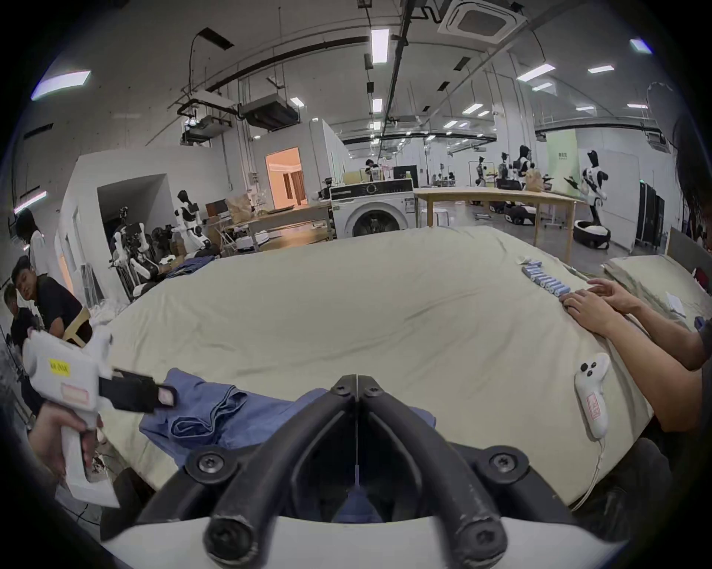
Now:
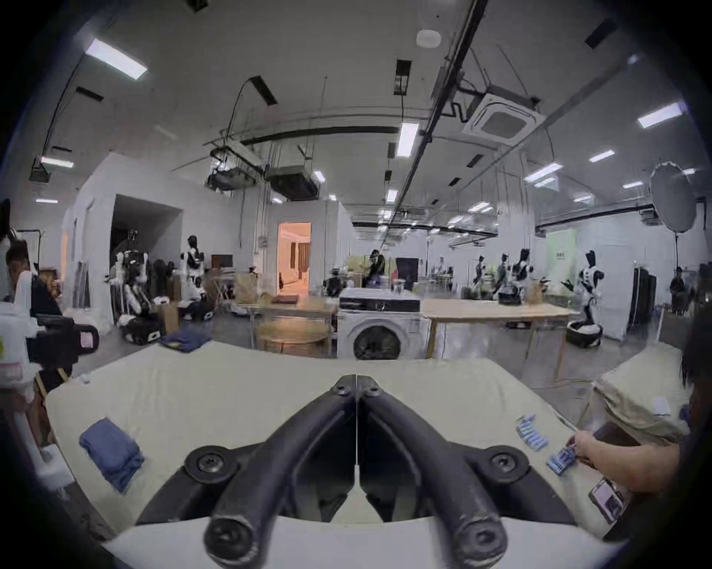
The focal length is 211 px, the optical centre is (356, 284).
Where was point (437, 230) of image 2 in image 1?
[433, 137]
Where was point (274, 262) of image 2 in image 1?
[269, 195]
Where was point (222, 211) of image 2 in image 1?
[205, 162]
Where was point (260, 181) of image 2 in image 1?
[236, 121]
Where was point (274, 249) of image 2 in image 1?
[266, 182]
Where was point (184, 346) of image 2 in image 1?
[190, 268]
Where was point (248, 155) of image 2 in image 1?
[217, 100]
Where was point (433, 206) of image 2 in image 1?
[425, 113]
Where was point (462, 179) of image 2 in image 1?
[451, 83]
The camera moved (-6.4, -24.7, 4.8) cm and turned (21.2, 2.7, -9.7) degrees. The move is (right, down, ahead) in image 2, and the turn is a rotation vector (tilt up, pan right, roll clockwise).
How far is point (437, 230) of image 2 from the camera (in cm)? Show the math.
Match in image 1: (433, 137)
Lens distortion: too large to triangulate
Estimated depth ≈ 749.5 cm
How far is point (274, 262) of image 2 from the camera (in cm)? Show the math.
Match in image 1: (269, 195)
Lens distortion: too large to triangulate
Estimated depth ≈ 644.0 cm
